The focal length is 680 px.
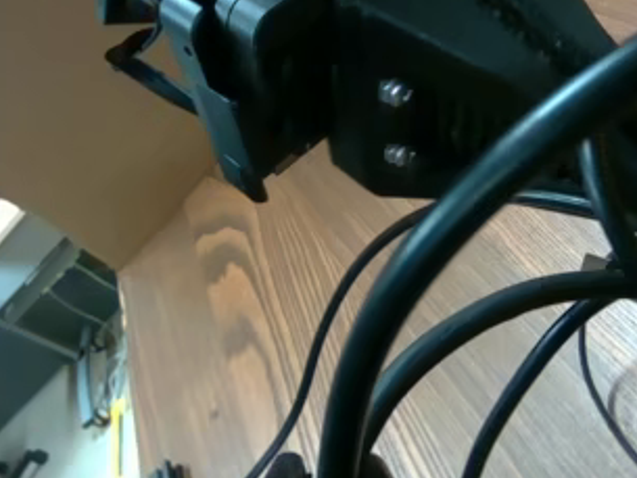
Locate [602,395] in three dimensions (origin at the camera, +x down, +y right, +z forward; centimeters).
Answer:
(9.2, 16.8, 39.5)

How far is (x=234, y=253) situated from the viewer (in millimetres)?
772

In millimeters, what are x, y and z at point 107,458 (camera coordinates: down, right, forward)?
(697, -669, 2163)

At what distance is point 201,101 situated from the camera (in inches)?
6.31

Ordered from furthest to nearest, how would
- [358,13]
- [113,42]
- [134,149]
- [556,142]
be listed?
[134,149]
[113,42]
[358,13]
[556,142]

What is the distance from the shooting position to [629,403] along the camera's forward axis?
0.381 metres

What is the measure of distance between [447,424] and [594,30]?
0.367 meters

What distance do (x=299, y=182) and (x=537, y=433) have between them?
417 mm

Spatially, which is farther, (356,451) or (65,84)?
(65,84)

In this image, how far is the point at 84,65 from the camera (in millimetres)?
814

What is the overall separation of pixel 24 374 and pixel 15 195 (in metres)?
2.163

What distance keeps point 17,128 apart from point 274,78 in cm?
78.0

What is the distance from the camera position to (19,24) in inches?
30.24

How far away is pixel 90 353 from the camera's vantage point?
2579 millimetres

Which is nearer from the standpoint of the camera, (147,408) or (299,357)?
(299,357)

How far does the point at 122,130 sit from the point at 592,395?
0.666 meters

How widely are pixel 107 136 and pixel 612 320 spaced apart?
66.2 cm

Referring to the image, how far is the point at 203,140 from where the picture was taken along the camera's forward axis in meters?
0.904

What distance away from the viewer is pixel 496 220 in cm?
52.0

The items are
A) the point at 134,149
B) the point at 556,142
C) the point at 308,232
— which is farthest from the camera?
the point at 134,149

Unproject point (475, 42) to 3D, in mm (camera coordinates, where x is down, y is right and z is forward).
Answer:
(-39, 31, 134)

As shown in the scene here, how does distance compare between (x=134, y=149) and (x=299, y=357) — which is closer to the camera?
(x=299, y=357)

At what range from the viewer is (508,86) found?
0.131m
